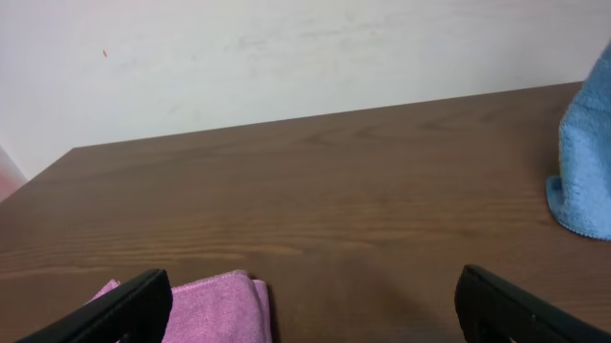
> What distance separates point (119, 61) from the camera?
Along the camera's viewing axis, point (119, 61) is 59cm out.
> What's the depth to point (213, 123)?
The image puts point (213, 123) at a depth of 65cm.
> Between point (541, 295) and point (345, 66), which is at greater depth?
Comparing how far point (541, 295) and point (345, 66) are from the camera, the farther is point (345, 66).
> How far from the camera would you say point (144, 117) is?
Point (144, 117) has a depth from the camera of 65cm.
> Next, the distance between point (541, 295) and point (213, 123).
The actual distance between point (541, 295) and point (213, 123) is close to 59cm.
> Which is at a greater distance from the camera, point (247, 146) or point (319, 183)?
As for point (247, 146) and point (319, 183), the farther away is point (247, 146).
